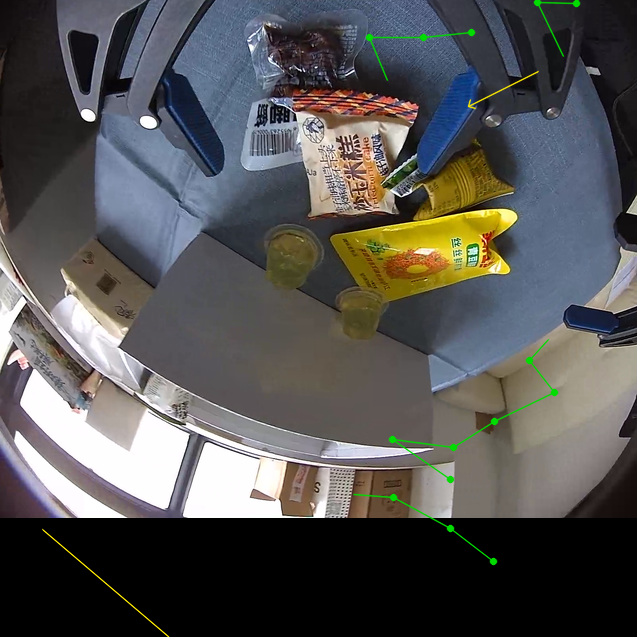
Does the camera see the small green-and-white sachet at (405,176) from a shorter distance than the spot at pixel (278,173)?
yes
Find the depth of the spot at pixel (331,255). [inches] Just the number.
7.3
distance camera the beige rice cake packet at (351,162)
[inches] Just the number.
4.6
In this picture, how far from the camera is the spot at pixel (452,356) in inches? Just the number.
10.1
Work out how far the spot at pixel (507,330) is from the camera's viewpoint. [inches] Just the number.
8.5
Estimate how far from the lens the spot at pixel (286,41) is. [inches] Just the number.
3.6
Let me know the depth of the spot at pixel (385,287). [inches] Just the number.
7.7
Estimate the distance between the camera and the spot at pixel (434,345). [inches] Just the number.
9.6
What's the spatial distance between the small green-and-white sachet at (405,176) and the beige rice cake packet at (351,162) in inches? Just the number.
1.1
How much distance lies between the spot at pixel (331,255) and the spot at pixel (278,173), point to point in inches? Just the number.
2.9
